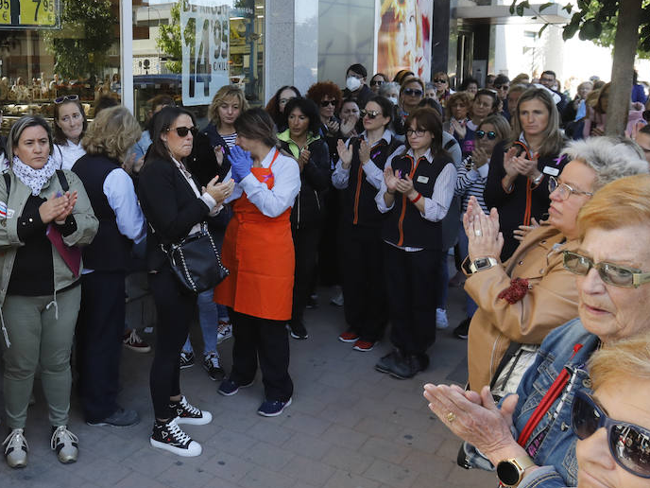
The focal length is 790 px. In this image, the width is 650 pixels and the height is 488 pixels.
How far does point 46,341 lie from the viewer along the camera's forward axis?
15.1 ft

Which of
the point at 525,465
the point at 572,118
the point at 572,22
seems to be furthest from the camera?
the point at 572,118

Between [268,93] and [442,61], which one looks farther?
[442,61]

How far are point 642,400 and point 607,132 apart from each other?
233 inches

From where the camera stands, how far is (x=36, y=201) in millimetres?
4318

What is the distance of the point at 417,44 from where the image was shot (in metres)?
15.3

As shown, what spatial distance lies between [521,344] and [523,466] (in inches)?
30.7

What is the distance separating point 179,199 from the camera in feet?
16.0

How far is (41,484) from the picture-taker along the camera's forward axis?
4.31m

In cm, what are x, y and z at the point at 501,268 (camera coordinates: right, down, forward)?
(68, 10, 317)

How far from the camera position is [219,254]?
553 cm

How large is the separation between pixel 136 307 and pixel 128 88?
7.35 feet

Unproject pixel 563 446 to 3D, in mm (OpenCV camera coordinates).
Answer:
(681, 587, 2335)

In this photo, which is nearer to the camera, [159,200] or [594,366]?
[594,366]

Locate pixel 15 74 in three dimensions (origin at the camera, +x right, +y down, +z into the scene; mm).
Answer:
(-2624, -1442, 6510)

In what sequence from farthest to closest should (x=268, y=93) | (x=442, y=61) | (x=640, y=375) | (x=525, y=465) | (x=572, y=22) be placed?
(x=442, y=61)
(x=268, y=93)
(x=572, y=22)
(x=525, y=465)
(x=640, y=375)

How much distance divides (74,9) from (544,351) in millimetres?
5871

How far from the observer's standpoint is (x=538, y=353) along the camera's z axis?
271 cm

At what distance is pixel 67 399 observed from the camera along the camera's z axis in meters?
4.80

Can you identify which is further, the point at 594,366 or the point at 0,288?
the point at 0,288

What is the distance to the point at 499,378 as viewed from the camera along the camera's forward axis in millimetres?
2854

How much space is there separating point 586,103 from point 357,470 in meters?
7.19

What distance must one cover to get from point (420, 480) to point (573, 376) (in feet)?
8.20
